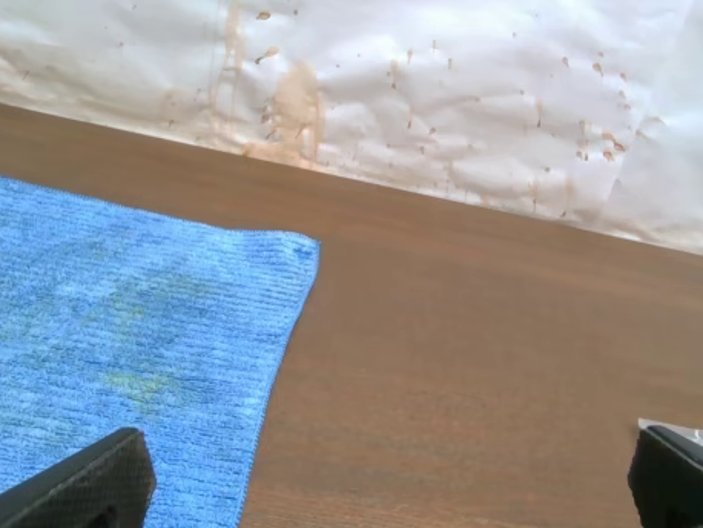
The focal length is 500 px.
How far is the cloth @ <68, 335> from my fingertips in centimeters? -> About 29.2 centimeters.
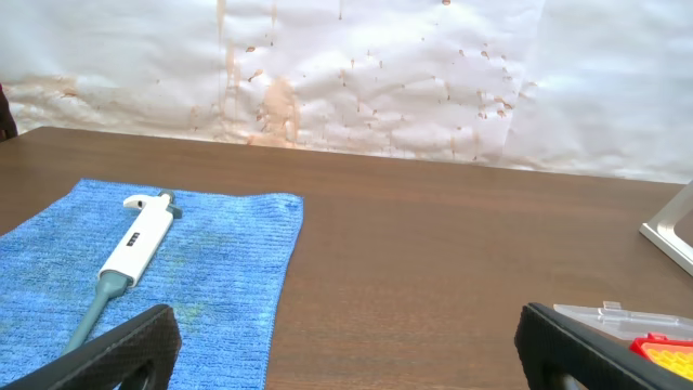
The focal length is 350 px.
How far is the cloth @ <239, 270> from my fingertips in centimeters? -> About 26.5 centimeters.
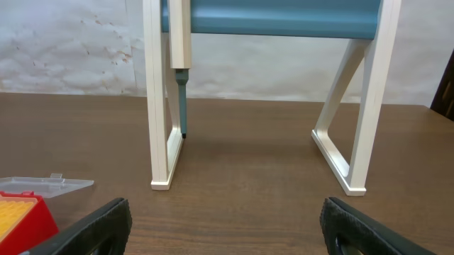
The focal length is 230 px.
How far is the pipette @ <179, 60> from my fingertips in centimeters? -> About 20.6 centimeters.
